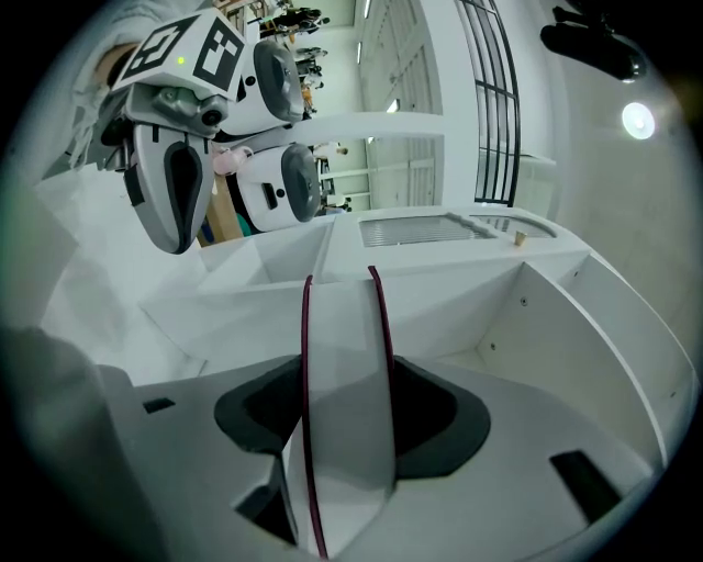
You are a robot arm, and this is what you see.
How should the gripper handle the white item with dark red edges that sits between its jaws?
Hold it with a steady, gentle grip and keep it clear of the shelf walls so it doesn't catch or bend.
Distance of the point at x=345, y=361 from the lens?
3.2 inches
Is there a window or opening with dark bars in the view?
Yes, there is one with dark bars near the top of the photo.
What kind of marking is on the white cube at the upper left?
It has black and white square marker patterns on its faces.
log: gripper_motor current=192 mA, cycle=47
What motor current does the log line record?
The log line records a motor current of 192 mA.
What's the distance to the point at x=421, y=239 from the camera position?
10.7 inches
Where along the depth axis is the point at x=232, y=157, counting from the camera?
22.8 inches
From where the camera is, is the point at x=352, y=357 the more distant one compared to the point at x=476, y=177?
No
